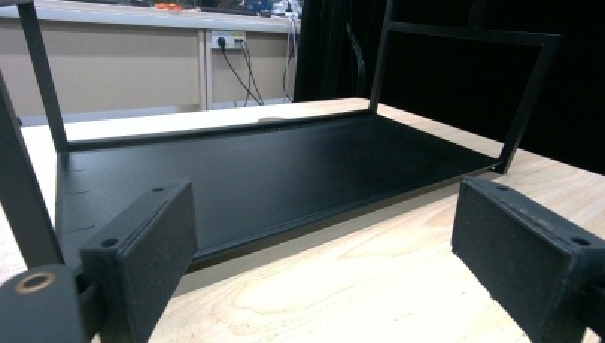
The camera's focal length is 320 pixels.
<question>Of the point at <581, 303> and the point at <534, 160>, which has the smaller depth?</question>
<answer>Looking at the point at <581, 303> and the point at <534, 160>, the camera sits closer to the point at <581, 303>.</answer>
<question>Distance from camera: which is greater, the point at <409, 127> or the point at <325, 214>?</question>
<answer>In this photo, of the point at <409, 127> and the point at <325, 214>, the more distant one is the point at <409, 127>.</answer>
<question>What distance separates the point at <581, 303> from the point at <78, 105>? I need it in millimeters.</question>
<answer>The real-world distance between the point at <581, 303> and the point at <78, 105> is approximately 1525 mm.</answer>
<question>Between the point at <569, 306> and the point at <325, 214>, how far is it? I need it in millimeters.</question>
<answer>The segment joining the point at <325, 214> and the point at <569, 306> has a length of 147 mm.</answer>
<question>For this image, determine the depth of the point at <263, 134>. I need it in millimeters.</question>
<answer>The camera sees the point at <263, 134> at a depth of 343 mm.</answer>
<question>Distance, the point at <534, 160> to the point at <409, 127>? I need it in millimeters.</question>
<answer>In the real scene, the point at <534, 160> and the point at <409, 127> are separated by 150 mm, point to point.</answer>
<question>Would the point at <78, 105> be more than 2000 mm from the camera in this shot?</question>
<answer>No</answer>
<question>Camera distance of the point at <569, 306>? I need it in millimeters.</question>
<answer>The point at <569, 306> sits 65 mm from the camera.</answer>
